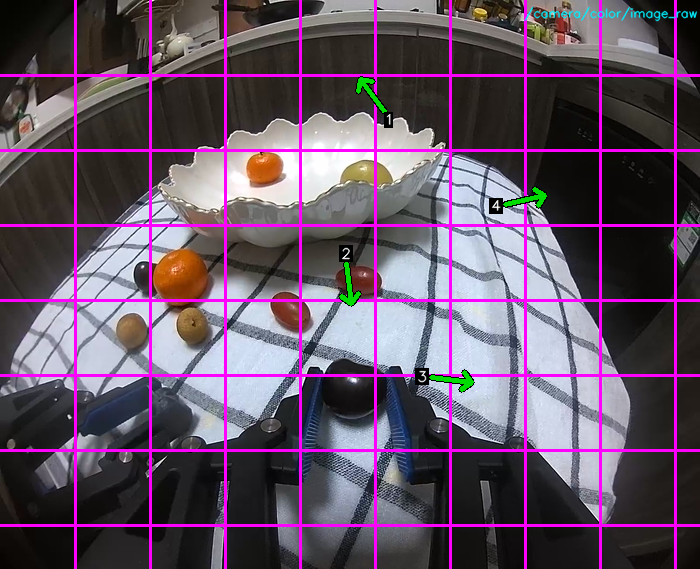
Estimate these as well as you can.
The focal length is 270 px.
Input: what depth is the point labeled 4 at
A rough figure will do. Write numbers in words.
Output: fifty-eight centimetres
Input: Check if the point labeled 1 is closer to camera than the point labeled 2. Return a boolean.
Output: false
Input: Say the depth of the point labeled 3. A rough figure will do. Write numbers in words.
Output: thirteen centimetres
